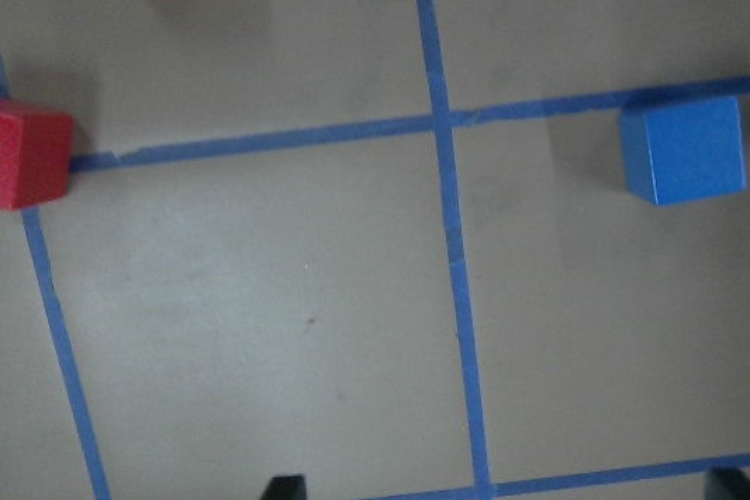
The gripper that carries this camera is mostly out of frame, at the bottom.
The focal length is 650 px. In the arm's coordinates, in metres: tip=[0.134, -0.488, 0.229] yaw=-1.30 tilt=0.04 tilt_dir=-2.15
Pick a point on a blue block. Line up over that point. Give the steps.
Blue block: pixel (683, 154)
Spot straight below the gripper: (464, 291)
Gap right in the picture: about 0.112 m
Gap up in the picture: about 0.080 m
Picture right, in the arm's axes = (cos(yaw), sin(yaw)) = (cos(-1.30), sin(-1.30)) = (0.267, -0.964)
Picture up, in the arm's axes = (-sin(yaw), cos(yaw)) = (0.964, 0.267)
Move = gap right * picture right + gap up * picture up = 0.112 * (0.267, -0.964) + 0.080 * (0.964, 0.267) = (0.107, -0.087) m
Goal = tip + move = (0.134, -0.488) + (0.107, -0.087) = (0.241, -0.575) m
Distance to move = sqrt(0.107^2 + (-0.087)^2) = 0.138 m
Lined up before moving (within 0.02 m)? 0.138 >= 0.02, so no
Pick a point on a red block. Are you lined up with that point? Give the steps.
Red block: pixel (35, 135)
Spot straight below the gripper: (464, 291)
Gap right in the picture: about -0.222 m
Gap up in the picture: about 0.099 m
Picture right, in the arm's axes = (cos(yaw), sin(yaw)) = (cos(-1.30), sin(-1.30)) = (0.267, -0.964)
Picture up, in the arm's axes = (-sin(yaw), cos(yaw)) = (0.964, 0.267)
Move = gap right * picture right + gap up * picture up = -0.222 * (0.267, -0.964) + 0.099 * (0.964, 0.267) = (0.036, 0.240) m
Goal = tip + move = (0.134, -0.488) + (0.036, 0.240) = (0.170, -0.248) m
Distance to move = sqrt(0.036^2 + 0.240^2) = 0.243 m
Lined up (within 0.02 m)? 0.243 >= 0.02, so no
